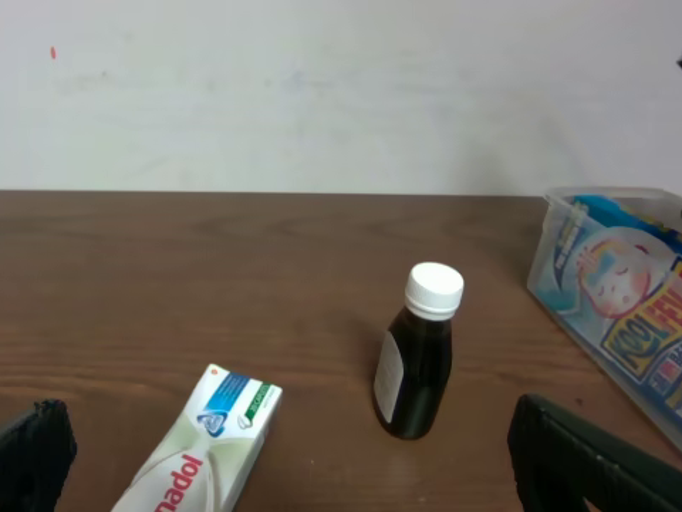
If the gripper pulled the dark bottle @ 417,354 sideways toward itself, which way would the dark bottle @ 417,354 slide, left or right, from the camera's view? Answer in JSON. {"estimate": "left"}
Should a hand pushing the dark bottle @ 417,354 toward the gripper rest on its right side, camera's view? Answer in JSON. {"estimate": "yes"}
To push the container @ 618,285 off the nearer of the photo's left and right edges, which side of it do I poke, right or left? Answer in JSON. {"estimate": "left"}
